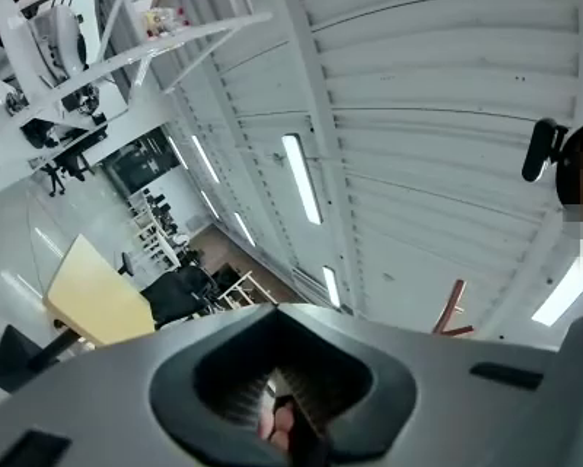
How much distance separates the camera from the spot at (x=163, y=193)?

4.92 metres.

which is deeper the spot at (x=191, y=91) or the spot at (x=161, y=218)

The spot at (x=161, y=218).

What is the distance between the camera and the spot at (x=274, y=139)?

2.83 metres.

